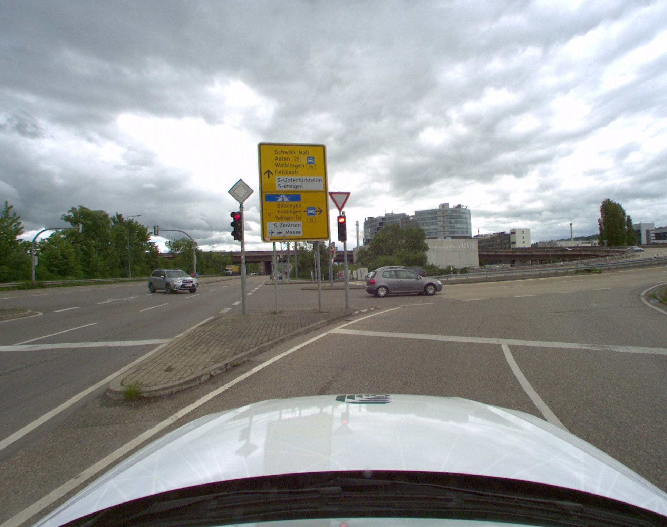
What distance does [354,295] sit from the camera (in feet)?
61.9

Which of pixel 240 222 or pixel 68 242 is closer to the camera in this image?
pixel 240 222

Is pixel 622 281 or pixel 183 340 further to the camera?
pixel 622 281

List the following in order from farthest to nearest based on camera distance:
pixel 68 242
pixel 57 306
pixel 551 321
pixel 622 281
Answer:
pixel 68 242 → pixel 622 281 → pixel 57 306 → pixel 551 321

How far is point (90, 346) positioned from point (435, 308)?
10004mm

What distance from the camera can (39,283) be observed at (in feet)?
118

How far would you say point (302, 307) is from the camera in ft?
46.0

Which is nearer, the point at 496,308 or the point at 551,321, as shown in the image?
the point at 551,321

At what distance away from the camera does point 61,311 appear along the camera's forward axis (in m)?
14.3

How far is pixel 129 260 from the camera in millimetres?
59666

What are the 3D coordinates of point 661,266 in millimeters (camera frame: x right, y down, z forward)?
(33434, 286, 31574)

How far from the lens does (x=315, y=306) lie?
46.6 ft

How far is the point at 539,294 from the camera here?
1567cm

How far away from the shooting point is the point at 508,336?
6.88 metres

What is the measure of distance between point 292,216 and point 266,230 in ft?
3.21

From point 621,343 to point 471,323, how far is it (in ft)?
10.1

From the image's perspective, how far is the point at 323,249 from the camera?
57944 mm

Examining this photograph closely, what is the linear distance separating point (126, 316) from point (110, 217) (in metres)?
54.2

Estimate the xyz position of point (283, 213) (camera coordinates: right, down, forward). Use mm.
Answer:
(-1624, -1618, 11265)

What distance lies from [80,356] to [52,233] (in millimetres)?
46388

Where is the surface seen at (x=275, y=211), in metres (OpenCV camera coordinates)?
(-1.86, -1.69, 11.24)

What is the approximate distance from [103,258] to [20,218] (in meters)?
15.4

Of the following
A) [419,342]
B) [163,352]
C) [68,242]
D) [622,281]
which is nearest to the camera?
[163,352]
